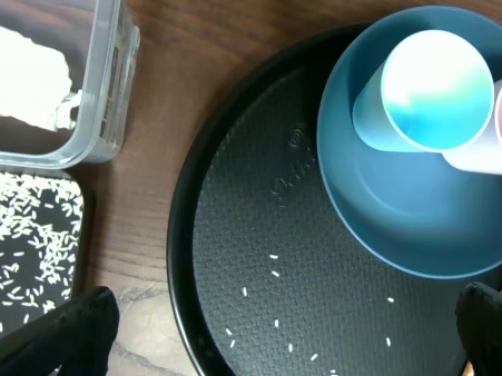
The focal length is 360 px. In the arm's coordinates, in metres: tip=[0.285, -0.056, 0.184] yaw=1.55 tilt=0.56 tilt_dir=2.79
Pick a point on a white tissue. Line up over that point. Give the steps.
White tissue: pixel (17, 81)
Going straight down, the gripper lands at: (238, 235)
Offset right in the picture ≈ -0.148 m
Offset up in the picture ≈ 0.102 m
Picture right, in the arm's axes = (cos(yaw), sin(yaw)) = (cos(1.55), sin(1.55)) = (0.021, 1.000)
Picture up, in the arm's axes = (-sin(yaw), cos(yaw)) = (-1.000, 0.021)
Move = offset right × picture right + offset up × picture up = -0.148 × (0.021, 1.000) + 0.102 × (-1.000, 0.021) = (-0.105, -0.146) m
New position = tip + move = (0.285, -0.056) + (-0.105, -0.146) = (0.180, -0.202) m
Length of the move = √((-0.105)² + (-0.146)²) = 0.180 m
Lined up to begin with (within 0.02 m)? 0.180 ≥ 0.02, so no
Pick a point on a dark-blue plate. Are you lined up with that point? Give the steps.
Dark-blue plate: pixel (443, 220)
Going straight down, the gripper lands at: (238, 235)
Offset right in the picture ≈ 0.169 m
Offset up in the picture ≈ 0.012 m
Picture right, in the arm's axes = (cos(yaw), sin(yaw)) = (cos(1.55), sin(1.55)) = (0.021, 1.000)
Picture up, in the arm's axes = (-sin(yaw), cos(yaw)) = (-1.000, 0.021)
Move = offset right × picture right + offset up × picture up = 0.169 × (0.021, 1.000) + 0.012 × (-1.000, 0.021) = (-0.008, 0.169) m
New position = tip + move = (0.285, -0.056) + (-0.008, 0.169) = (0.277, 0.113) m
Length of the move = √((-0.008)² + 0.169²) = 0.169 m
Lined up (within 0.02 m)? 0.169 ≥ 0.02, so no
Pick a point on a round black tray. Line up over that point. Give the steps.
Round black tray: pixel (253, 213)
Going straight down, the gripper lands at: (238, 235)
Offset right in the picture ≈ 0.011 m
Offset up in the picture ≈ 0.017 m
Picture right, in the arm's axes = (cos(yaw), sin(yaw)) = (cos(1.55), sin(1.55)) = (0.021, 1.000)
Picture up, in the arm's axes = (-sin(yaw), cos(yaw)) = (-1.000, 0.021)
Move = offset right × picture right + offset up × picture up = 0.011 × (0.021, 1.000) + 0.017 × (-1.000, 0.021) = (-0.017, 0.011) m
New position = tip + move = (0.285, -0.056) + (-0.017, 0.011) = (0.268, -0.045) m
Length of the move = √((-0.017)² + 0.011²) = 0.02025 m
Lined up to begin with (within 0.02 m)? 0.02025 ≥ 0.02, so no
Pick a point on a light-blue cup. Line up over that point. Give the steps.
Light-blue cup: pixel (423, 107)
Going straight down, the gripper lands at: (238, 235)
Offset right in the picture ≈ 0.128 m
Offset up in the picture ≈ 0.096 m
Picture right, in the arm's axes = (cos(yaw), sin(yaw)) = (cos(1.55), sin(1.55)) = (0.021, 1.000)
Picture up, in the arm's axes = (-sin(yaw), cos(yaw)) = (-1.000, 0.021)
Move = offset right × picture right + offset up × picture up = 0.128 × (0.021, 1.000) + 0.096 × (-1.000, 0.021) = (-0.093, 0.130) m
New position = tip + move = (0.285, -0.056) + (-0.093, 0.130) = (0.192, 0.074) m
Length of the move = √((-0.093)² + 0.130²) = 0.160 m
Lined up to begin with (within 0.02 m)? 0.160 ≥ 0.02, so no
